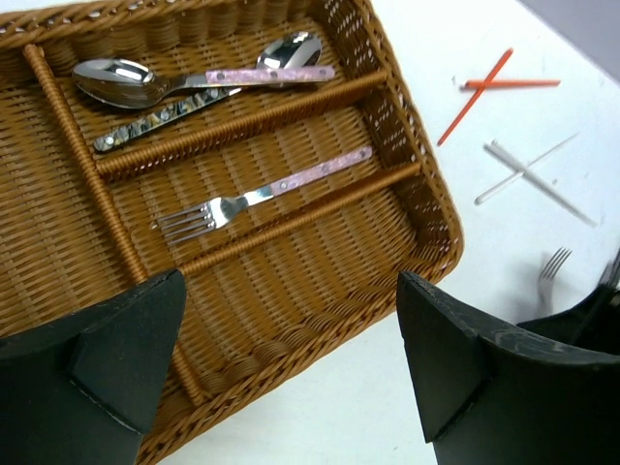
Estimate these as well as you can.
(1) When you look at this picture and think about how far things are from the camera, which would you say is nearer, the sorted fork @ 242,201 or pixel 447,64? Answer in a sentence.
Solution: The sorted fork @ 242,201 is nearer the lens.
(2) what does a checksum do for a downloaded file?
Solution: It lets you check that the file wasn't corrupted or changed along the way.
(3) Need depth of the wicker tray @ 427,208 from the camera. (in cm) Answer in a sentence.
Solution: The wicker tray @ 427,208 sits about 36.7cm away.
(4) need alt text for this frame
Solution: A robot gripper over a divided wicker tray of cutlery, with thin sticks on the white table beside it.
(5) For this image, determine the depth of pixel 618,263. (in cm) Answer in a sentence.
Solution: I'd estimate 54.4cm.
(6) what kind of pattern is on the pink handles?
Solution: They have a mottled pattern with small pale spots.
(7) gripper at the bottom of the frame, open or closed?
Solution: open
